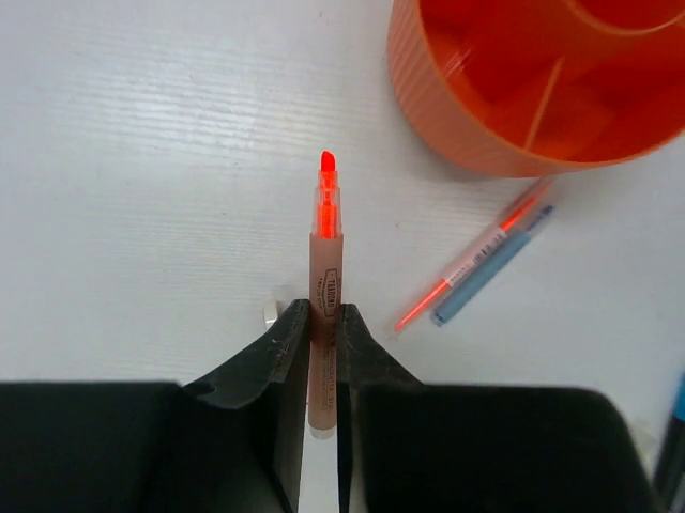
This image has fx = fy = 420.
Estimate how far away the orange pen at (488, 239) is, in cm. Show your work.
Real size ≈ 13.9 cm
Edge pixels: (398, 330), (550, 178)
Apparent size = √((550 - 398)² + (330 - 178)²) = 215 px
Distance = focal length × real size / apparent size = 420 × 13.9 / 215 = 27.2 cm
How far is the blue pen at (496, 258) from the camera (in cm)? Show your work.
Real size ≈ 10.6 cm
Edge pixels: (434, 321), (551, 205)
Apparent size = √((551 - 434)² + (321 - 205)²) = 165 px
Distance = focal length × real size / apparent size = 420 × 10.6 / 165 = 27.0 cm
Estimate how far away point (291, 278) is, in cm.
26.7
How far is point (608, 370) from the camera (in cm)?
28.4
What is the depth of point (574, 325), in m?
0.28
